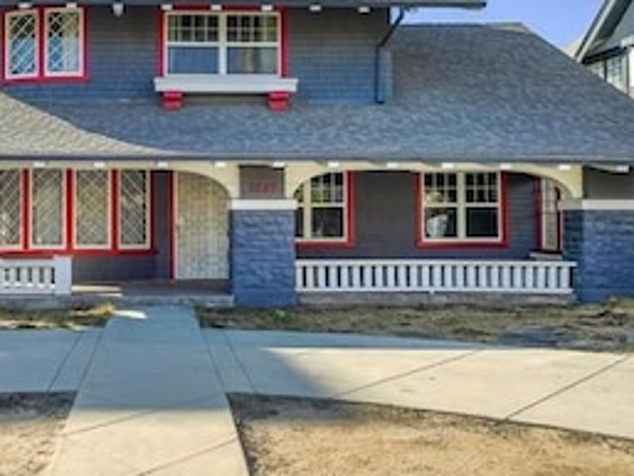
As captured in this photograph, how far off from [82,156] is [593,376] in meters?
7.39

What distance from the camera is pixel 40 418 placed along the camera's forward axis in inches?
225

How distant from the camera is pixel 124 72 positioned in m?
13.4

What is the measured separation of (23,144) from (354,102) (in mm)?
6356

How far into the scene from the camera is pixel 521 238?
16148 millimetres

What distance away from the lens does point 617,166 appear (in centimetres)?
1366

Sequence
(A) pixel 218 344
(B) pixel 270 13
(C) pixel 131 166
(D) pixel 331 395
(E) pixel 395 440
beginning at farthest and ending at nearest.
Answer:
(B) pixel 270 13 > (C) pixel 131 166 > (A) pixel 218 344 > (D) pixel 331 395 > (E) pixel 395 440

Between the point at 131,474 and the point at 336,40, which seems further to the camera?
the point at 336,40

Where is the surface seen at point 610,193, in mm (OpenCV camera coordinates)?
(4756, -796, 14199)

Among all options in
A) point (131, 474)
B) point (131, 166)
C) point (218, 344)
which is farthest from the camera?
point (131, 166)

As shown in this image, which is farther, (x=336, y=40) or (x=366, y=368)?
(x=336, y=40)

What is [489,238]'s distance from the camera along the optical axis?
15930mm

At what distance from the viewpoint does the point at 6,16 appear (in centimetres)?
1319

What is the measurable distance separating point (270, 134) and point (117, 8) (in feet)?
11.9

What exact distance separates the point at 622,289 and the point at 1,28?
12.2m

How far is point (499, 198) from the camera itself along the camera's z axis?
1590cm

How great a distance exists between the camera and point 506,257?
1594 centimetres

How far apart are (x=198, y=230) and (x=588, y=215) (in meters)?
6.76

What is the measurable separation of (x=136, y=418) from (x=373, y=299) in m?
8.18

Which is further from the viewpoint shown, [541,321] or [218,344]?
[541,321]

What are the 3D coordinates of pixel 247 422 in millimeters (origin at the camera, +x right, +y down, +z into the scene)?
(-573, 1453, 5941)

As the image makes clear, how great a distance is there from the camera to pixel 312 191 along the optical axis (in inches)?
592

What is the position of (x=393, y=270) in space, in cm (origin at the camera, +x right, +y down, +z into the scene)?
(123, 55, 1394)
